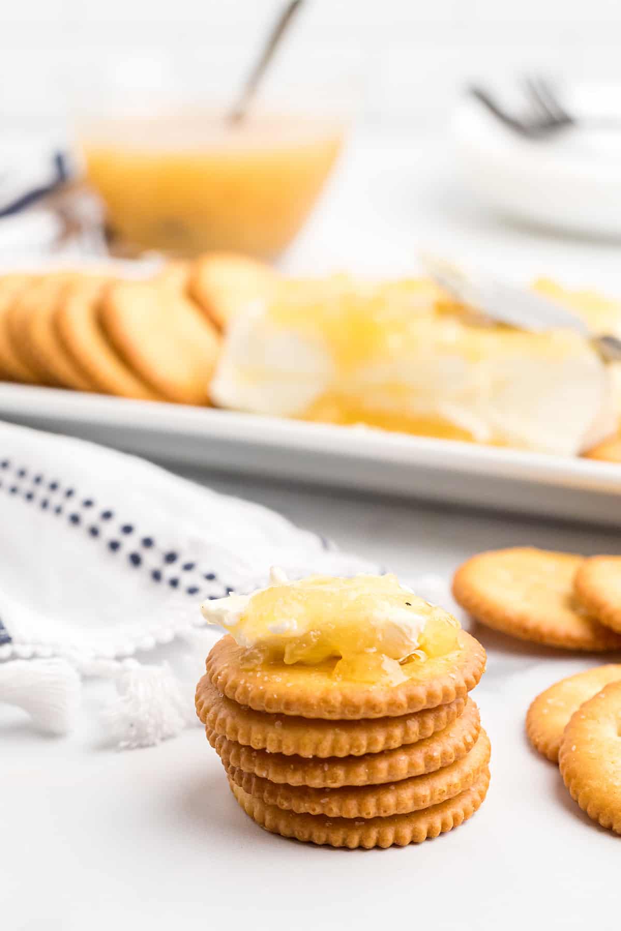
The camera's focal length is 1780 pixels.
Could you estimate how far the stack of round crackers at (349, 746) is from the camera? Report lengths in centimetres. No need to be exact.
I'd estimate 29 cm.
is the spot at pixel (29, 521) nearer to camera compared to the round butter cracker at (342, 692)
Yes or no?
no
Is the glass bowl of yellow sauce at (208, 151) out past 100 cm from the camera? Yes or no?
no
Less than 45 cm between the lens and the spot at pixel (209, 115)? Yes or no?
no
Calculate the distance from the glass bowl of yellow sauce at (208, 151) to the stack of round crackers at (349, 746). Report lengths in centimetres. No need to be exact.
roughly 43 cm
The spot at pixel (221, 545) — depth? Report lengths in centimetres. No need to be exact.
Looks like 39 cm.
